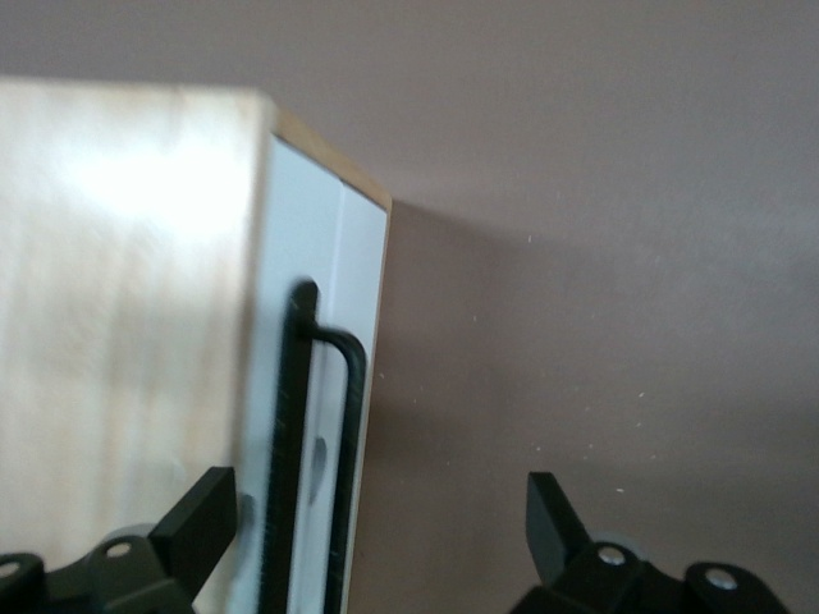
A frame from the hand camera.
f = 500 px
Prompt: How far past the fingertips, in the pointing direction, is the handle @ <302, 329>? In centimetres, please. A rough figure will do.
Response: 5

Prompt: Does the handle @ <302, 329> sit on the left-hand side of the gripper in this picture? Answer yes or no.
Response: yes

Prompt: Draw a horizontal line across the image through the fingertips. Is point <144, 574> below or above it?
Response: below

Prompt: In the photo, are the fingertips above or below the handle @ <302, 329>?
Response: below

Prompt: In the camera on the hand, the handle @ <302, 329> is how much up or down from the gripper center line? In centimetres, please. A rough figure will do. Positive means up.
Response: 5

